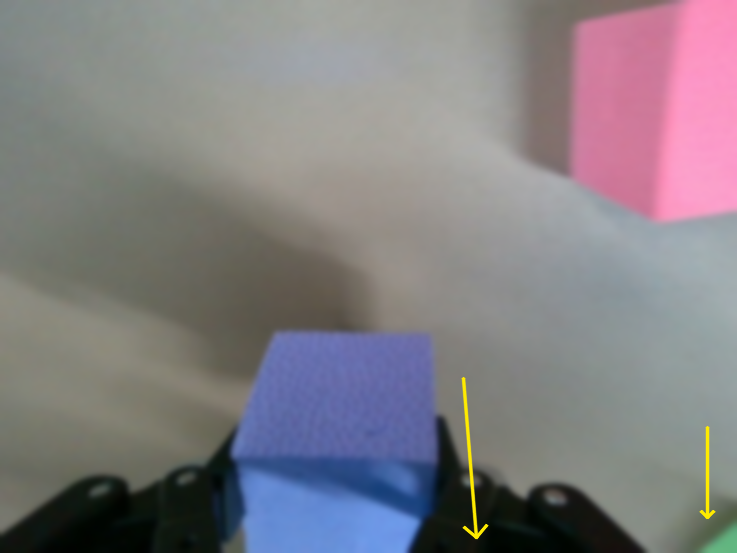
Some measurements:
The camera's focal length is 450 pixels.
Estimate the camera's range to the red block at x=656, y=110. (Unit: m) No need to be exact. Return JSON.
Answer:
{"estimate_m": 0.13}
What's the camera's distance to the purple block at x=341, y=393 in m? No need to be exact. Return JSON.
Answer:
{"estimate_m": 0.14}
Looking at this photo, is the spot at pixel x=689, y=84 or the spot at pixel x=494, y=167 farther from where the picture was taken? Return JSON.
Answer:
{"estimate": "spot at pixel x=494, y=167"}
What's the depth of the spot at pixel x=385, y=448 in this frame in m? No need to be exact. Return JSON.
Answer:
{"estimate_m": 0.12}
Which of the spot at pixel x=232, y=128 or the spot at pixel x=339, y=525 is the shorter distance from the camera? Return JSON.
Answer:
{"estimate": "spot at pixel x=339, y=525"}
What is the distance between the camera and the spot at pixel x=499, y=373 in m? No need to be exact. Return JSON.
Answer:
{"estimate_m": 0.23}
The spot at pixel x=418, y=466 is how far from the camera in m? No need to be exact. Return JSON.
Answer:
{"estimate_m": 0.12}
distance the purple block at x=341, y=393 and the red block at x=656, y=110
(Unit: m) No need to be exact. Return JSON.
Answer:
{"estimate_m": 0.13}
